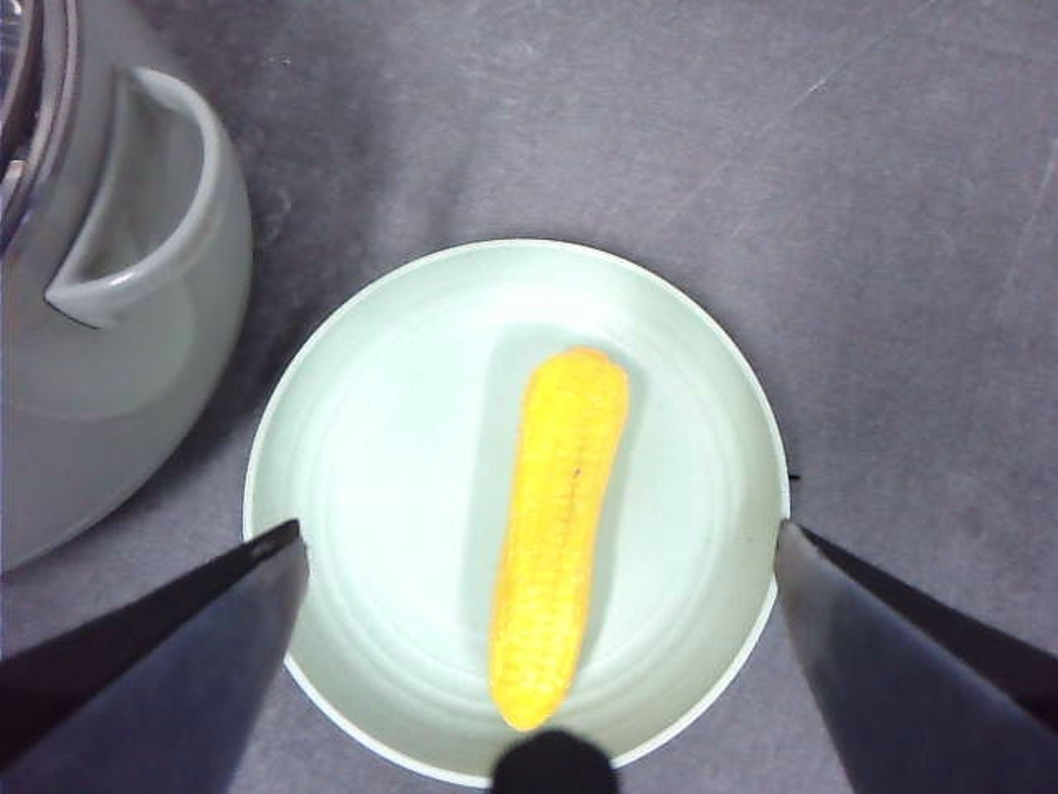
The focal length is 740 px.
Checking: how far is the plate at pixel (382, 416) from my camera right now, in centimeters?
30.4 cm
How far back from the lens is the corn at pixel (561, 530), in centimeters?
25.6 cm
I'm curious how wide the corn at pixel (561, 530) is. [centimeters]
3.2 cm
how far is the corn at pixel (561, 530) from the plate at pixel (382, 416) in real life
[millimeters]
94 mm
